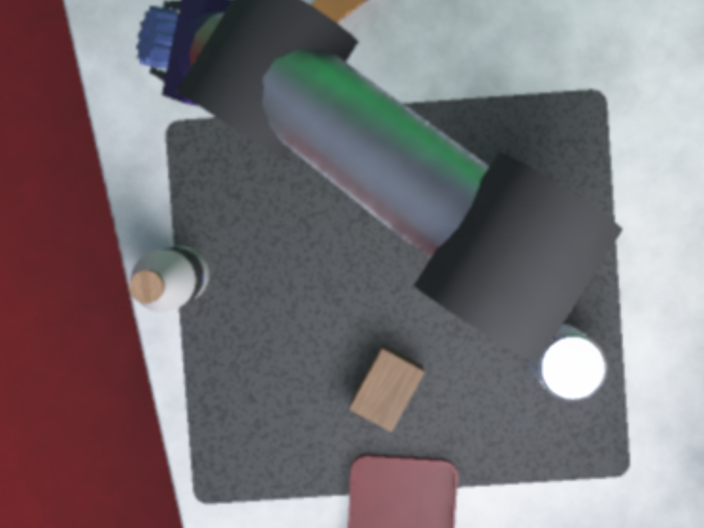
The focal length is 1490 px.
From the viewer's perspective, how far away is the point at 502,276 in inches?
37.92

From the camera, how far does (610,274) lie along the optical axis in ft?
5.122

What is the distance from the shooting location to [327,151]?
1066mm

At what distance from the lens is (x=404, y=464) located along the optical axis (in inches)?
61.87

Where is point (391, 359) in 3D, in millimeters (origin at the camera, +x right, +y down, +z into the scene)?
(40, 97, 1510)

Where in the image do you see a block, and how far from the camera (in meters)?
[387, 387], 1.512 meters

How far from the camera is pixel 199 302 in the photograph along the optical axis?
1.571 metres

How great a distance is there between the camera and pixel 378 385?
1512 mm

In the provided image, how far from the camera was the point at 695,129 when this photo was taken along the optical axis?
1.553 metres

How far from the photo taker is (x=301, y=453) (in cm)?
157.6

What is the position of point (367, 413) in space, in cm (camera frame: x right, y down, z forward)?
(1.5, 15.3, 151.3)

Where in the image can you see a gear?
(155,36)

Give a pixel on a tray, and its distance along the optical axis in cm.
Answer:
(401, 519), 157.4 cm
